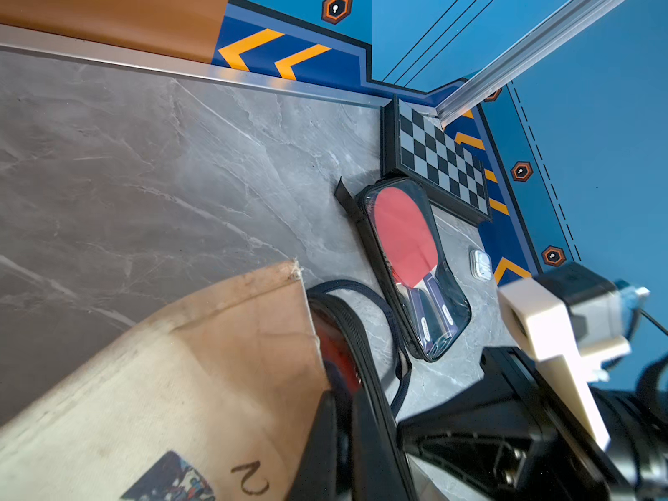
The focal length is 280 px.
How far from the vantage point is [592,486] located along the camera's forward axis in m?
0.142

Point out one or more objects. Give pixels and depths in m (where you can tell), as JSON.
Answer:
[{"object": "chequered board", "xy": [439, 160], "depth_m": 0.571}, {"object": "dark zipped pouch", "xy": [358, 346]}]

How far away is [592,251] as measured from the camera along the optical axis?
0.578 meters

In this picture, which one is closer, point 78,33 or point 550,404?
point 550,404

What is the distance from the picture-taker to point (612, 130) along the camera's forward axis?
0.523 meters

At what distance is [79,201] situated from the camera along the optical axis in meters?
0.263

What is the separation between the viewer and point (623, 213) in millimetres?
533

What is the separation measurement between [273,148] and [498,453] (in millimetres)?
385

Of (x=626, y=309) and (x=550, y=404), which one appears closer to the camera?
(x=626, y=309)

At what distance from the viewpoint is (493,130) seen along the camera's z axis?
2.230 feet

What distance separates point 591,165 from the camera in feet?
1.822

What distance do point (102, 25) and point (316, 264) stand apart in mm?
343

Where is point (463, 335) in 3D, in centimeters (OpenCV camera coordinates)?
(25.4, 15.4, 53.9)

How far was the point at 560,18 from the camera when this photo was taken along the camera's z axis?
0.521m

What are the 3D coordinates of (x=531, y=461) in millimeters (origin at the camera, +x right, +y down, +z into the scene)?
(118, 118, 164)

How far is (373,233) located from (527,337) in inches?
11.42

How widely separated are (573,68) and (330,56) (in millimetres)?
508

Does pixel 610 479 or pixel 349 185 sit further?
pixel 349 185
